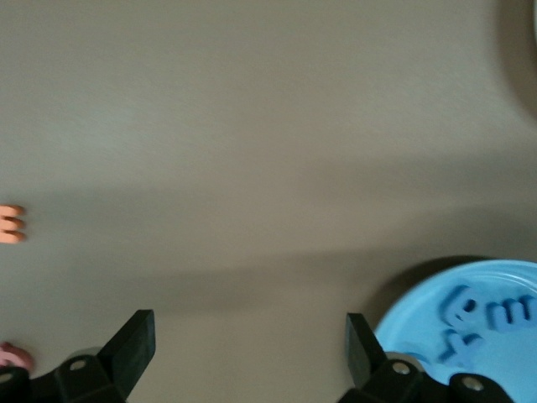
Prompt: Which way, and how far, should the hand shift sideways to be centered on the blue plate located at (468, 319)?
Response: Right 0.169 metres.

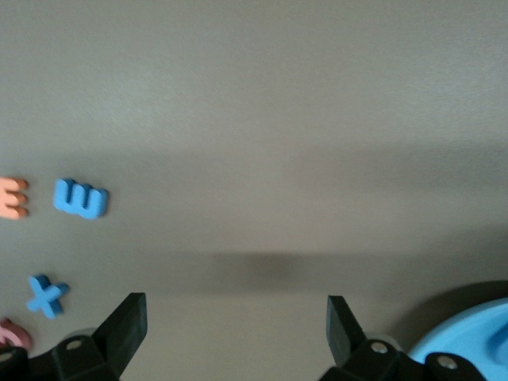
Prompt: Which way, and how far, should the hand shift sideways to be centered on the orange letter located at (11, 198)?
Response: Left 0.181 metres.

